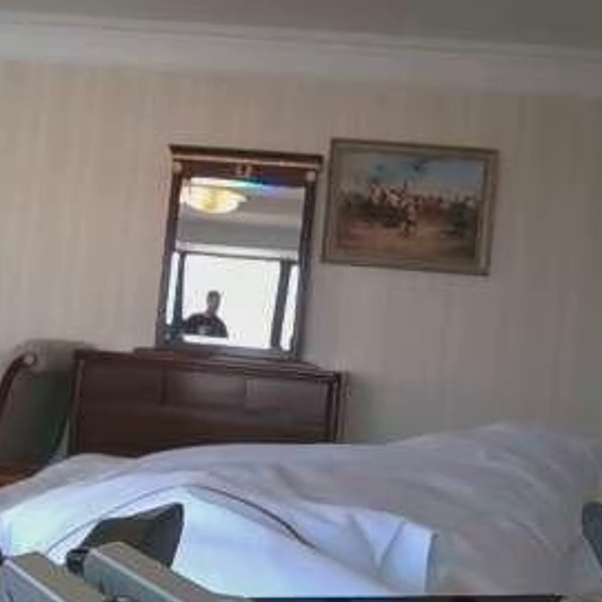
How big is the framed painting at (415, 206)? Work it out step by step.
Actual span ≈ 78.4 cm
Edge pixels: (328, 200), (492, 212)
Span in pixels = sqrt((492 - 328)^2 + (212 - 200)^2) = 164 px
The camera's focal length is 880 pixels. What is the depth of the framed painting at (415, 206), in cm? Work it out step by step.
Depth = focal length * actual span / span in pixels = 880 * 78.4 / 164 = 420.7 cm
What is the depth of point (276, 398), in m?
3.728
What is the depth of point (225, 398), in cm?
374.2
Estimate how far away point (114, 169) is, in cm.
431.4
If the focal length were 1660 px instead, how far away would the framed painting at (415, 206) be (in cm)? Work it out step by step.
Depth = focal length * actual span / span in pixels = 1660 * 78.4 / 164 = 793.6 cm
